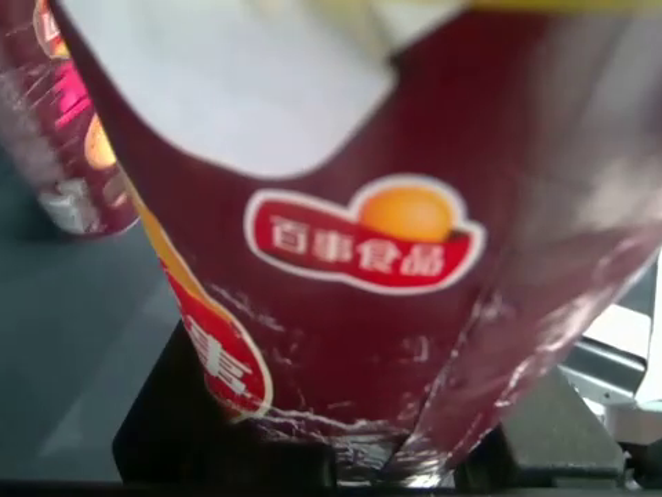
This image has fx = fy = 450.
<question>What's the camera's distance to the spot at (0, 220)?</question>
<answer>It's about 30.0cm away.</answer>
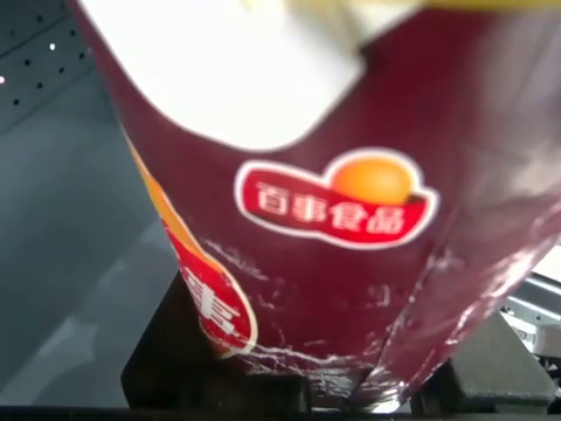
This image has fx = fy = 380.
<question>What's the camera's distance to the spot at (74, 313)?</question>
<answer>It's about 25.1cm away.</answer>
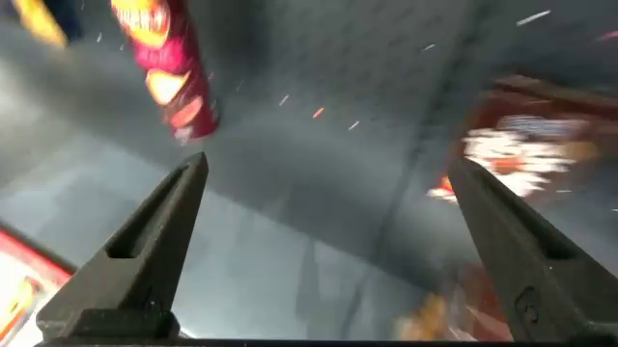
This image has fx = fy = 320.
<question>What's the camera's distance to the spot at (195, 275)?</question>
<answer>It's about 29.9cm away.</answer>
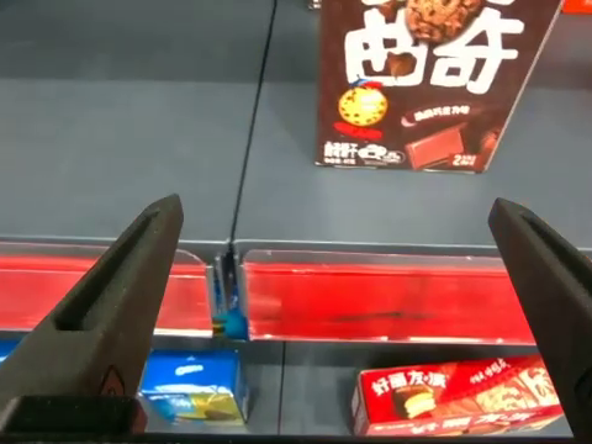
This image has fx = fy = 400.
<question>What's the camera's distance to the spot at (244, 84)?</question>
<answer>It's about 26.6cm away.</answer>
